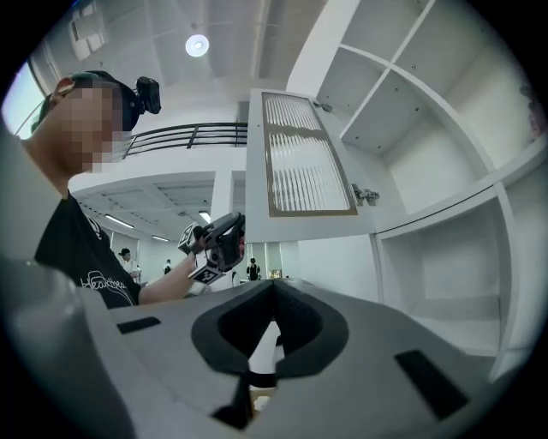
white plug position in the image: can't see any white plug
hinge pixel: x=367, y=196
